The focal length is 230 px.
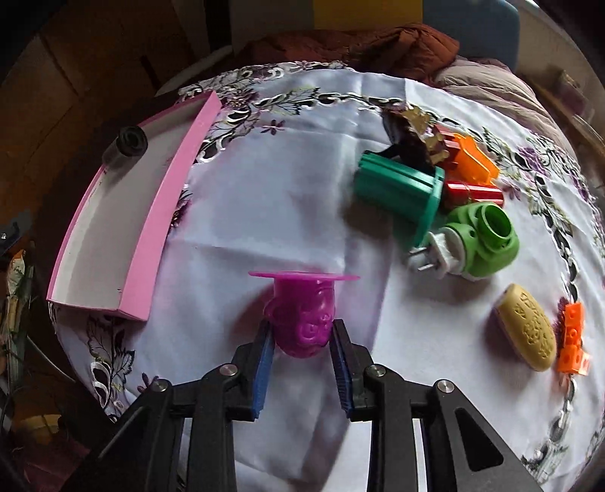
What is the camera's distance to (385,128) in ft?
0.51

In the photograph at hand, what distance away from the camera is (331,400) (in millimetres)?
112

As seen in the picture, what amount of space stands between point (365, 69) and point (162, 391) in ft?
2.07

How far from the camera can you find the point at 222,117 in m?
0.25

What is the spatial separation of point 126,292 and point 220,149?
0.588ft

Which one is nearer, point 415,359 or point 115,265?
point 415,359

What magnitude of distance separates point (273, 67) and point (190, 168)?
261 mm

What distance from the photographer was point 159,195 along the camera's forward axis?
153 mm

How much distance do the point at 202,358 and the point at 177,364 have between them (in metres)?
0.02

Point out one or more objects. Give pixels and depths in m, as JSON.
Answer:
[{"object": "purple mould", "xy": [304, 316], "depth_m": 0.101}, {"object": "white cloth", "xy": [287, 197], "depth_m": 0.173}]

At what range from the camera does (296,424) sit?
109mm

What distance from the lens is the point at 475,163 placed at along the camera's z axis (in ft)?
0.49

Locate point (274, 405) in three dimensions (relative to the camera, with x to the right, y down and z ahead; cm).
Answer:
(-1.5, 8.0, 11.4)

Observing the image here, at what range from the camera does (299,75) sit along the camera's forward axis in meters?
0.28

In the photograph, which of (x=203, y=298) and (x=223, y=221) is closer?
(x=203, y=298)

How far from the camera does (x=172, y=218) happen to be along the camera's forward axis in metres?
0.18

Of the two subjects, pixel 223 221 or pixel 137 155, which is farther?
pixel 137 155

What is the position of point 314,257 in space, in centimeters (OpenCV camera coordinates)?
(0.8, -0.5, 15.1)
